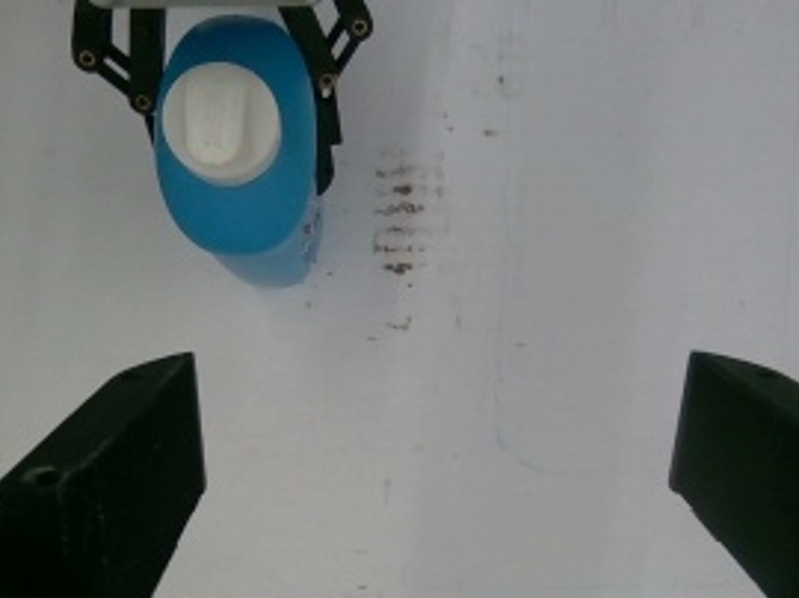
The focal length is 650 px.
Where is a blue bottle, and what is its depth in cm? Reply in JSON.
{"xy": [238, 125], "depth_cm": 18.2}
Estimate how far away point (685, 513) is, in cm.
39.6
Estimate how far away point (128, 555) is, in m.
0.076
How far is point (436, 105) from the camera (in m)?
0.374
